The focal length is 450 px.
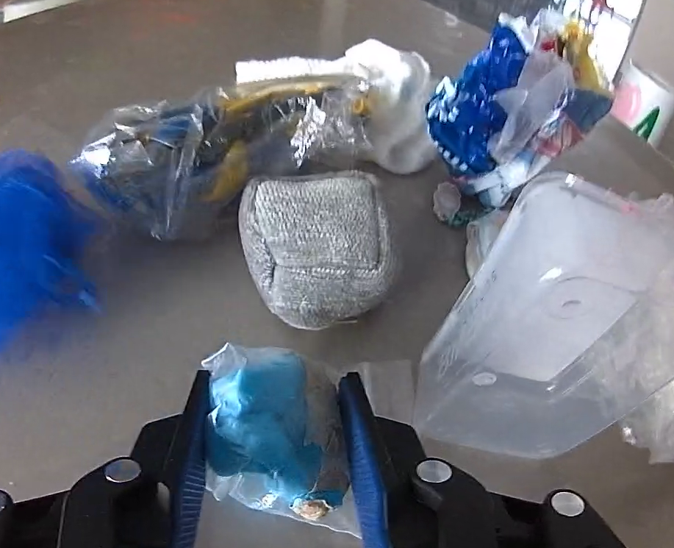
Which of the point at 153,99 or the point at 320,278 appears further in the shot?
the point at 153,99

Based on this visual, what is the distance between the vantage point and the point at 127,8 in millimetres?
359

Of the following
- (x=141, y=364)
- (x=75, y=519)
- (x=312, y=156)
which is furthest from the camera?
(x=312, y=156)

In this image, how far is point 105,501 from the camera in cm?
6.2

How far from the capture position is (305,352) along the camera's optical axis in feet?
0.49

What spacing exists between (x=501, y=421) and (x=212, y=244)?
12.3 centimetres

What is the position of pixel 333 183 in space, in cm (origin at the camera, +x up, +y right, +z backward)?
(3.0, -0.1, -14.7)

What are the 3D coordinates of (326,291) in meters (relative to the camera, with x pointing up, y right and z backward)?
(-0.005, -0.003, -0.136)

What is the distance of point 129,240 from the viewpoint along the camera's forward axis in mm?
167

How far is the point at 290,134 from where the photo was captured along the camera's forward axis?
161 millimetres

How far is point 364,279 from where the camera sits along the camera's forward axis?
13.6cm

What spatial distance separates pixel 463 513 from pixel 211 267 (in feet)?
0.42

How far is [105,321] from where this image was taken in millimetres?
142

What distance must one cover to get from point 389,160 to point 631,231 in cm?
14.4

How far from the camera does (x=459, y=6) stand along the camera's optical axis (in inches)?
86.77

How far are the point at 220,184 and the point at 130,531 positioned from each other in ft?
0.39

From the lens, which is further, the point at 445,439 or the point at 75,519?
the point at 445,439

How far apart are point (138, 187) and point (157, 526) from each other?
0.367 feet

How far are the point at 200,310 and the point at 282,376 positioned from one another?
0.199 ft

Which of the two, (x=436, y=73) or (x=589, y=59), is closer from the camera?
(x=589, y=59)

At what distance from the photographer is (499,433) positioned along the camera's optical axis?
5.10 inches

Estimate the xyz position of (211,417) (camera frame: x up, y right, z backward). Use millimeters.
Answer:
(-33, -29, -98)

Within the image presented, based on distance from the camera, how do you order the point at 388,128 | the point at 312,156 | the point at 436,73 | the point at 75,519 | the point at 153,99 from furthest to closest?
the point at 436,73 → the point at 153,99 → the point at 388,128 → the point at 312,156 → the point at 75,519
